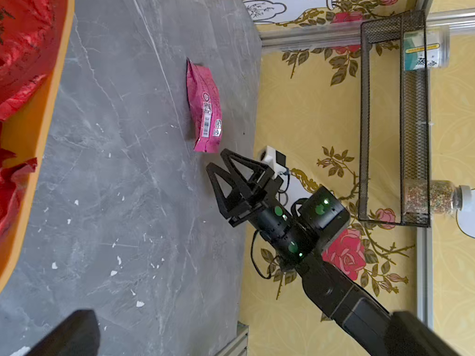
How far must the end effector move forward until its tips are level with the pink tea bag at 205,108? 15.4 in
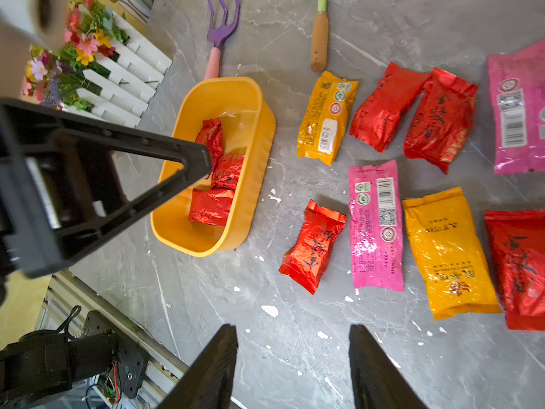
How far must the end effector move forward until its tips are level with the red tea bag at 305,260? 6.2 in
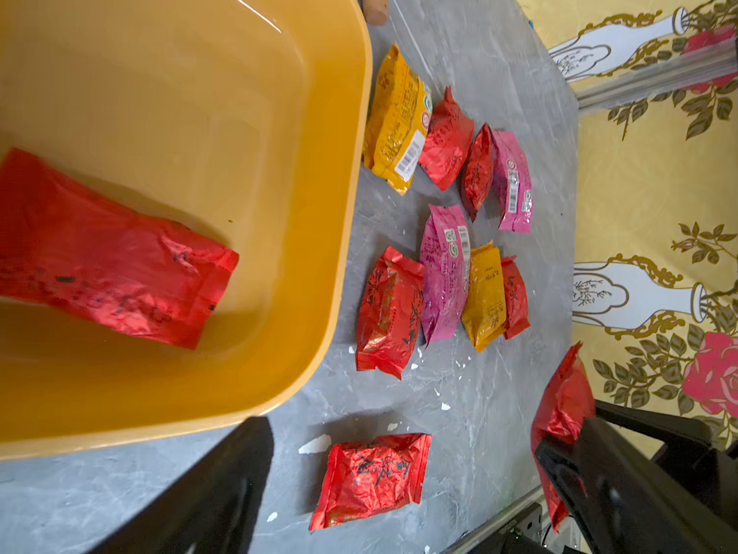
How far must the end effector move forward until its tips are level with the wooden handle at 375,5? 10.9 in
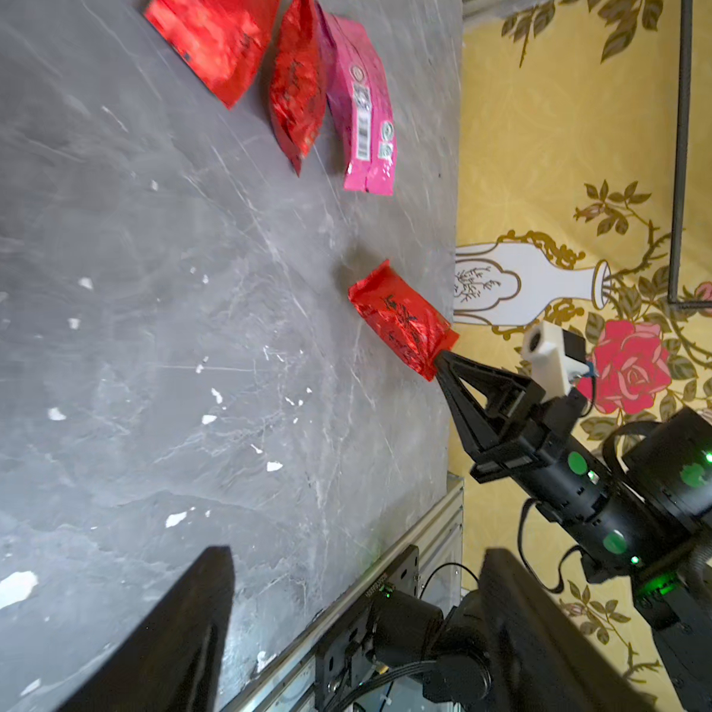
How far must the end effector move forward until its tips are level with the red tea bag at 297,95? 8.8 in
